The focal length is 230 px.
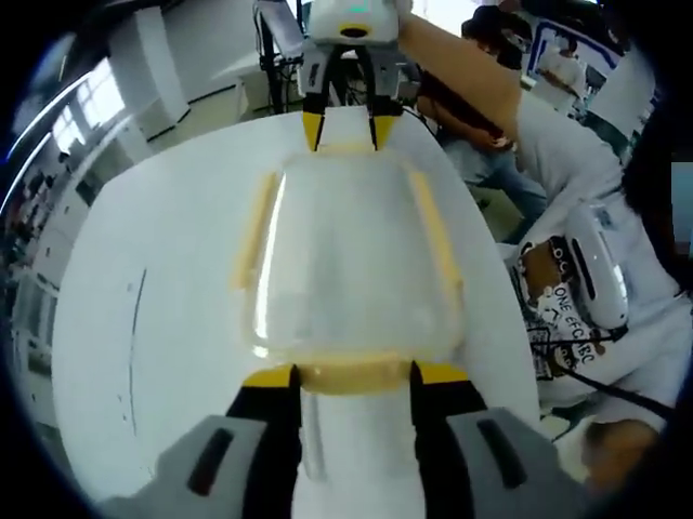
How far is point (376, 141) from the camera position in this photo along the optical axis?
8.83 inches

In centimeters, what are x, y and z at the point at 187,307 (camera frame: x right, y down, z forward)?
(-22.5, 6.7, 24.9)

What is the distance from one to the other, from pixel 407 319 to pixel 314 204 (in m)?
0.164

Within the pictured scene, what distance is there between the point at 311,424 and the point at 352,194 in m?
0.264

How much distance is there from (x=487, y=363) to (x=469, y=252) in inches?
5.96

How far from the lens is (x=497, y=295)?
253 millimetres

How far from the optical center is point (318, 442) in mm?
176

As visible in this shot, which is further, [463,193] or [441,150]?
[441,150]

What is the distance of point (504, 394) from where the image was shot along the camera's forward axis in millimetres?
190

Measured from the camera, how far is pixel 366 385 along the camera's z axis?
112 millimetres

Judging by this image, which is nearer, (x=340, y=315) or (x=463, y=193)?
(x=340, y=315)

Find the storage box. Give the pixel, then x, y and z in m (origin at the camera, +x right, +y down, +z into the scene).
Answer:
(349,260), at (-0.003, 0.001, 0.227)

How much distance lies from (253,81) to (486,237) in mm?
2544

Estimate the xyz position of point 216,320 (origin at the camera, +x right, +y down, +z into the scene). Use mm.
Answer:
(-170, 78, 242)

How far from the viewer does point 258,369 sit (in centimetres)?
21.6

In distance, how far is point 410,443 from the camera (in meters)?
0.173

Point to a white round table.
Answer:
[152, 260]

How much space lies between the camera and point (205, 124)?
2.058 m

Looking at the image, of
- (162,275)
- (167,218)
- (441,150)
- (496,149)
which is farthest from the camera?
(496,149)
